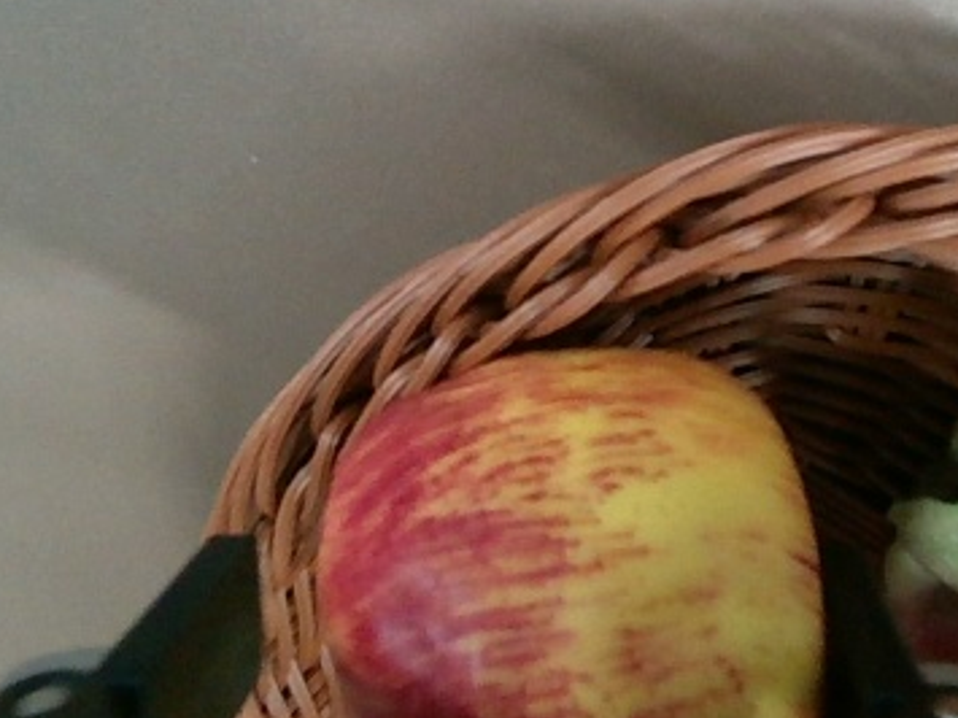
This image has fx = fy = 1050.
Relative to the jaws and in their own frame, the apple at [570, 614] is 0 in to the right, 1 in up and 2 in back.
